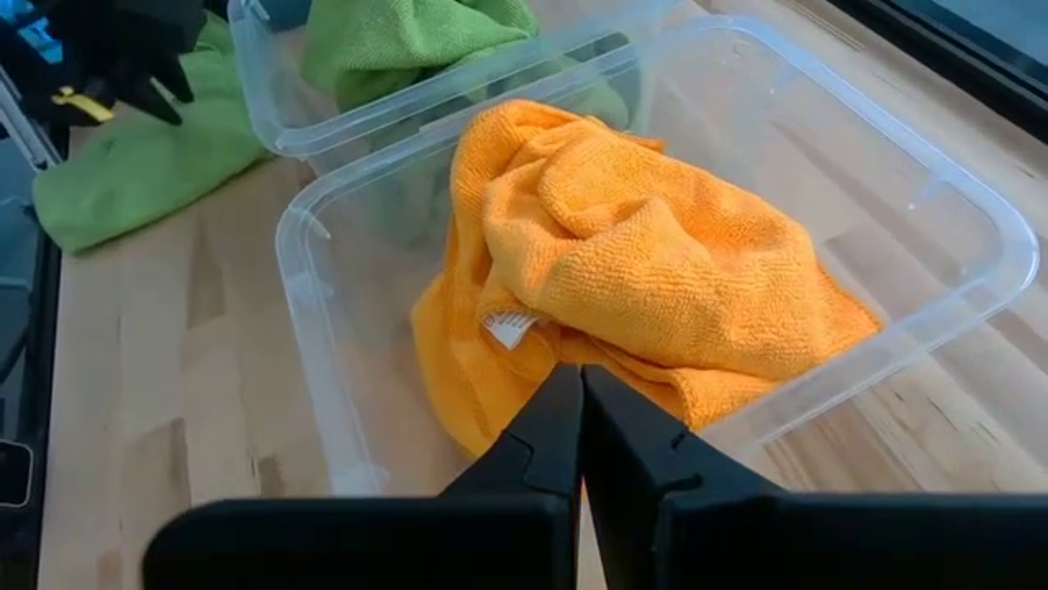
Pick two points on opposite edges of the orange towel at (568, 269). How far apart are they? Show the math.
Actual span: about 17.4 cm
Edges: (433, 284), (811, 244)
Span in the image = sqrt((811 - 433)^2 + (284 - 244)^2) = 380 px
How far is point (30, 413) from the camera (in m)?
0.375
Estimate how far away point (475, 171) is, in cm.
24.4
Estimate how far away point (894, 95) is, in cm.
42.5
